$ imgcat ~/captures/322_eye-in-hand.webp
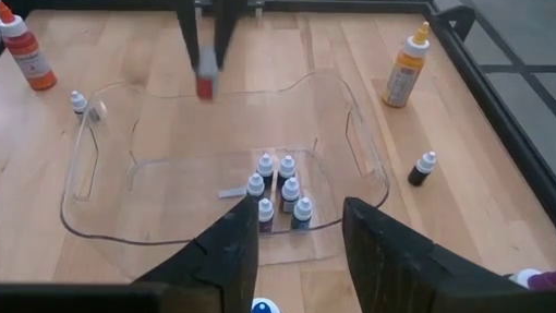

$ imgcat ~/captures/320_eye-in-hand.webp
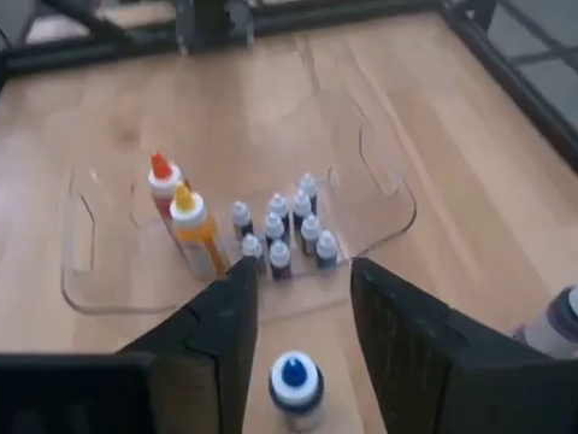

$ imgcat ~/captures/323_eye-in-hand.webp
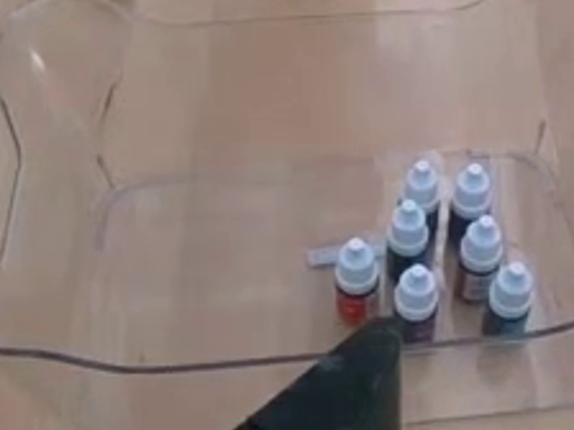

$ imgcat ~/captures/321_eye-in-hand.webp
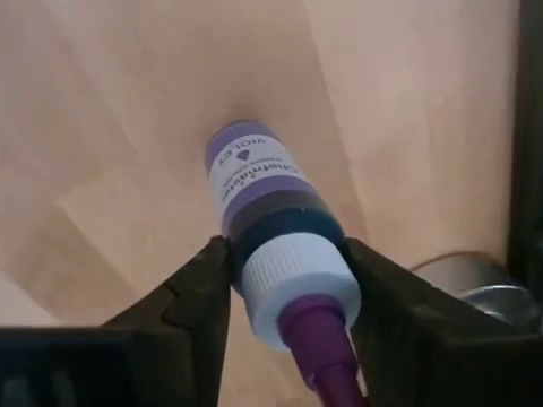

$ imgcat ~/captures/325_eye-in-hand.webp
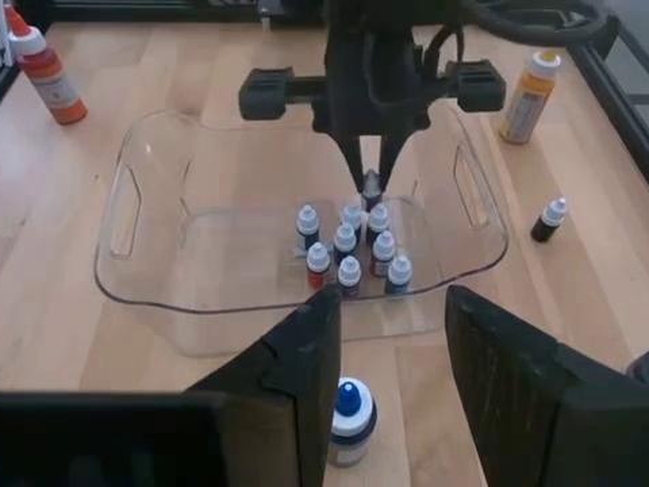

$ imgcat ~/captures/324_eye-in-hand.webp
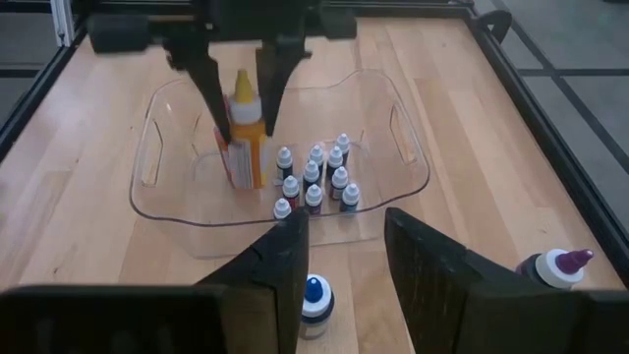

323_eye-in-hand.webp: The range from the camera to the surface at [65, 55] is 41.1 cm.
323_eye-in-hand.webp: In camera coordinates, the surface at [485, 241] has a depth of 34.5 cm.
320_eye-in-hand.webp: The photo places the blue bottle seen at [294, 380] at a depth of 23.0 cm.
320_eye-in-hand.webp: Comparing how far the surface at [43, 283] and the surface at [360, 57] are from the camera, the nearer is the surface at [43, 283].
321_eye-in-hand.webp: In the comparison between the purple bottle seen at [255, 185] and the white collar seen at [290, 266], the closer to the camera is the white collar.
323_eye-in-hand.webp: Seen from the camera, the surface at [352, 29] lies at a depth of 49.9 cm.
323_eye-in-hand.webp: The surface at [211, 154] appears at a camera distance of 44.4 cm.
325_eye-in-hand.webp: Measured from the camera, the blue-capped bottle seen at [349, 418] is 23.1 cm away.
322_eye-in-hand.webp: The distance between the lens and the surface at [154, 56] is 54.9 cm.
